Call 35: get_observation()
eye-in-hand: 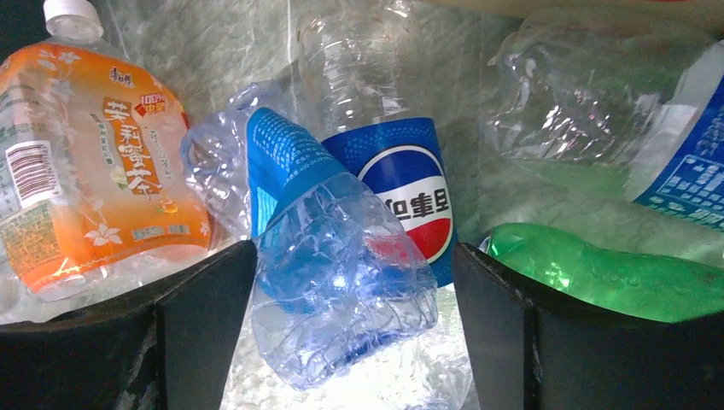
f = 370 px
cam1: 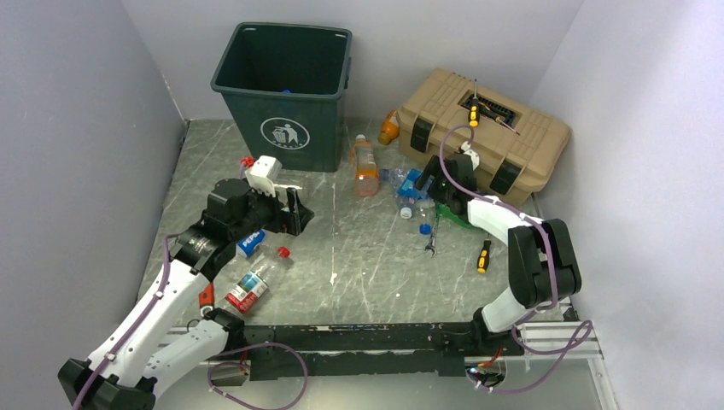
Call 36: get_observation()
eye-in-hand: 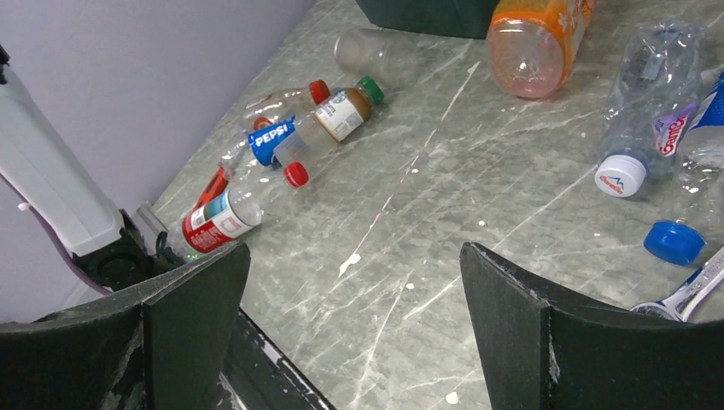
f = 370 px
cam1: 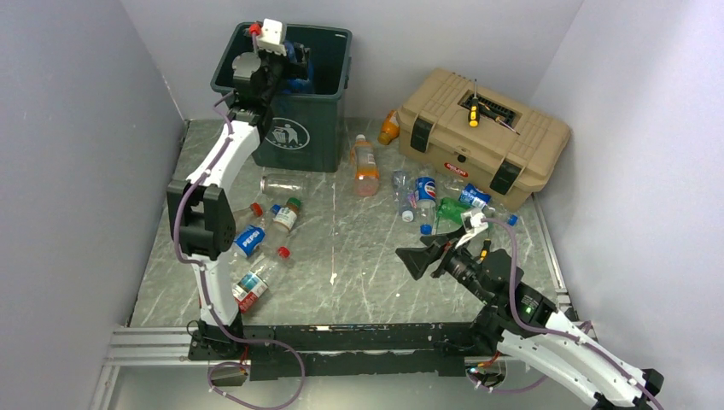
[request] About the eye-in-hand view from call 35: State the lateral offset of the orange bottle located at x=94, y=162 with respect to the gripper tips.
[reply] Probably 0.150 metres to the left.
